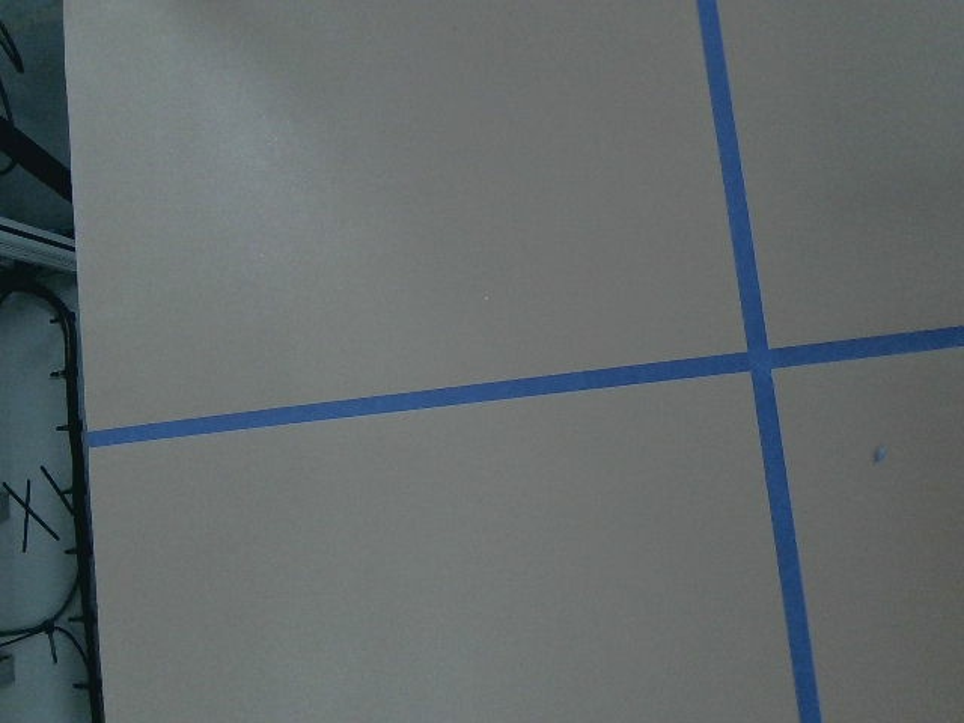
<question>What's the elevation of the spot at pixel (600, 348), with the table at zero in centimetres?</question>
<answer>0.0</answer>
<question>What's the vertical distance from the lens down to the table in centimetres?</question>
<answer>37.8</answer>
